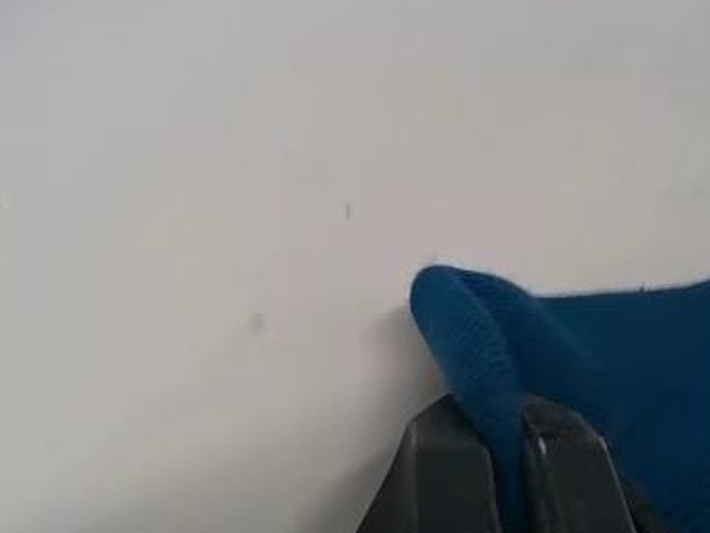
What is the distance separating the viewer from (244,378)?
0.109 metres

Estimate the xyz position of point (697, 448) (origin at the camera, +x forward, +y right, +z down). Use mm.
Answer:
(94, 44, 23)

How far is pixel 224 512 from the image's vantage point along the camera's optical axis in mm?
96

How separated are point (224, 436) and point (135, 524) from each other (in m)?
0.016

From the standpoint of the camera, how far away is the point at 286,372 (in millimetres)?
110

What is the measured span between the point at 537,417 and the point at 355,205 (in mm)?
69

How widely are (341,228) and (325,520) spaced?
0.172ft

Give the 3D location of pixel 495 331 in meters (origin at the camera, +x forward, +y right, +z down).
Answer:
(0.092, 0.017, 0.008)

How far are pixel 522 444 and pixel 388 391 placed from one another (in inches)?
1.49

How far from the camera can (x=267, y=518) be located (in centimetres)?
9.6

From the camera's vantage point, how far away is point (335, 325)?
0.383 ft

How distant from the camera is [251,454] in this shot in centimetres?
10.2

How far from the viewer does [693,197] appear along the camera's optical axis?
158 millimetres

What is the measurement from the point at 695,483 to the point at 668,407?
0.037 feet

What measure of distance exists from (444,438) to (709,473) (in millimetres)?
42

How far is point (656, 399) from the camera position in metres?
0.099

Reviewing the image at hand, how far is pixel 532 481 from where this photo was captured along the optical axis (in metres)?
0.069

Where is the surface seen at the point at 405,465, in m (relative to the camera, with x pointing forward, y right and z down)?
(0.070, 0.005, 0.019)
